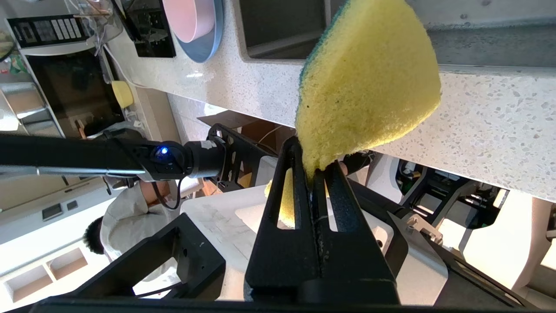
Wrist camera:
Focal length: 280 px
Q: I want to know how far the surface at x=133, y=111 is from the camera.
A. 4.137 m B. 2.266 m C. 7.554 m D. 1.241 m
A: D
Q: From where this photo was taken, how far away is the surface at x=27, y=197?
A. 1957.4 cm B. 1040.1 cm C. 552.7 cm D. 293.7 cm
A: D
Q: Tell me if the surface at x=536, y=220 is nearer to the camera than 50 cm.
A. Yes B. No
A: B
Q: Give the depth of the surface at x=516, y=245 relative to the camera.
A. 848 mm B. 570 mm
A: A
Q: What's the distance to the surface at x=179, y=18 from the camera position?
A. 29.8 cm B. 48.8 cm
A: B
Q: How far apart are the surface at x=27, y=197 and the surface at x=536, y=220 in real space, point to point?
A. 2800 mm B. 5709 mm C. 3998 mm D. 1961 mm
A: C
